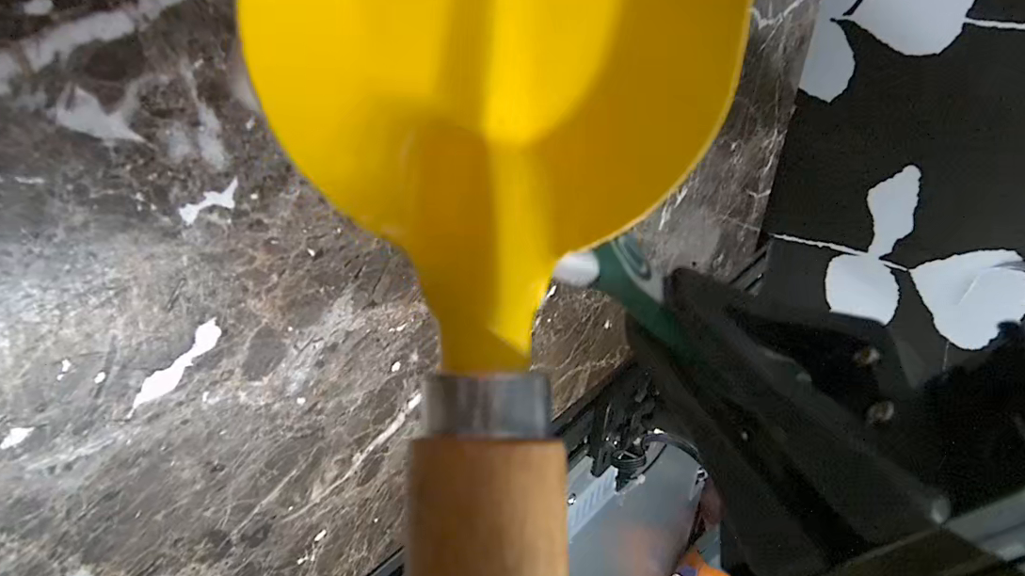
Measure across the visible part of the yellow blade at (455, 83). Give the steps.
Actual size: about 6.5 cm
Edges: (255, 83), (735, 83)
Size in the image = 735 - 255 = 480 px
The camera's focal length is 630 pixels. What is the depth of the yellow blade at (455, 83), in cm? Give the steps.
Distance = focal length * actual size / size in the image = 630 * 6.5 / 480 = 8.5 cm
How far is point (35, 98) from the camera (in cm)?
13.5
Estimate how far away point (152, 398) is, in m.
0.180
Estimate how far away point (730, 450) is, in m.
0.170
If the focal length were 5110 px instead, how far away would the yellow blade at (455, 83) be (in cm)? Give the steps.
Distance = focal length * actual size / size in the image = 5110 * 6.5 / 480 = 69.2 cm
